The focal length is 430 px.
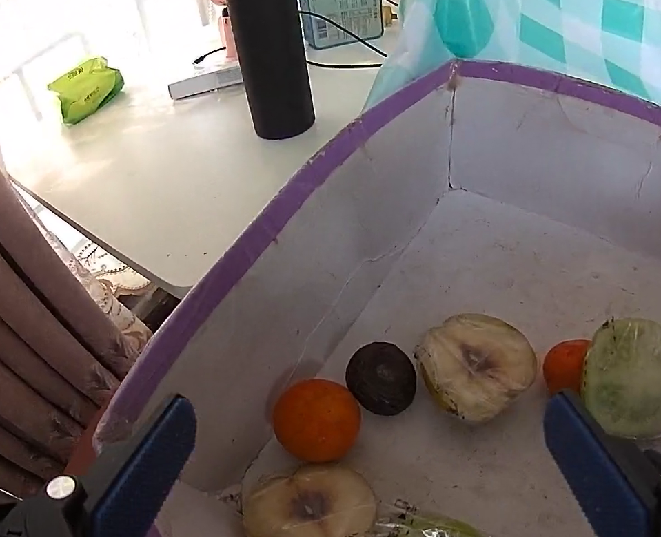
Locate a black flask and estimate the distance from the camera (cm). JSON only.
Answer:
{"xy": [270, 32], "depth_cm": 34.1}

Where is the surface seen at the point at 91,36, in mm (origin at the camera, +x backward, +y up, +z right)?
(-821, 575, -610)

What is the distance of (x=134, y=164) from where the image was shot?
0.441 meters

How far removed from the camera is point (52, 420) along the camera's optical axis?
54.2 cm

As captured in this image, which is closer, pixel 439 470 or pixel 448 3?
pixel 439 470

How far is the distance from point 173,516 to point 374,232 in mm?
197

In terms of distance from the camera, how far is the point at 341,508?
166 millimetres

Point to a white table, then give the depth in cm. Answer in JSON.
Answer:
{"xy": [153, 184], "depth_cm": 40.3}

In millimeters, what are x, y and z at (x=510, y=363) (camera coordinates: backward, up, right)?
(-207, -50, 95)

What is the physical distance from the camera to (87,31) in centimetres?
80.5

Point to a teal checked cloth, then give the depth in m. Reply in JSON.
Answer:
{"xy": [648, 32], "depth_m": 0.355}

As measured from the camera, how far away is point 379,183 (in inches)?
9.85

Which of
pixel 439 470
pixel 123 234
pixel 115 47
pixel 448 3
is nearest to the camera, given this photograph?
pixel 439 470

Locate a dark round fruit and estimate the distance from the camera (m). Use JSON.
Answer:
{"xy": [380, 378], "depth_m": 0.220}

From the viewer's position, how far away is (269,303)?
19.8 cm

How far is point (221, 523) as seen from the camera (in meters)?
0.165

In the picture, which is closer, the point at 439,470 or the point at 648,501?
the point at 648,501

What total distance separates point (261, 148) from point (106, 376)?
49.1 cm

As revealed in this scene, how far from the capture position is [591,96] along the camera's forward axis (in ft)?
0.746

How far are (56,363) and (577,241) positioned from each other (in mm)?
678

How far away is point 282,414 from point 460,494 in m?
0.102

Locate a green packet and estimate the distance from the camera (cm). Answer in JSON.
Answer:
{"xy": [87, 91], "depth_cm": 59.2}
